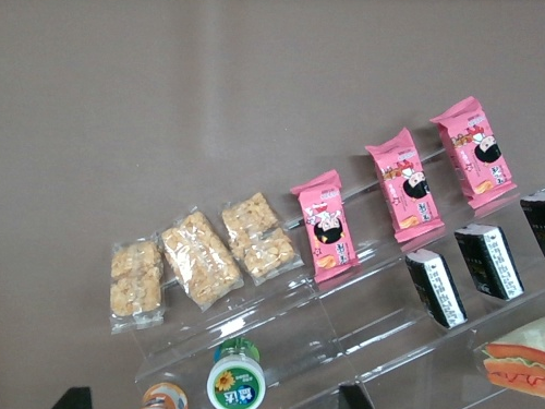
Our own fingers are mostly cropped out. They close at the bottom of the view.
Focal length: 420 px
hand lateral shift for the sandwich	right by 264 millimeters
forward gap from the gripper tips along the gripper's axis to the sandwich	200 millimeters
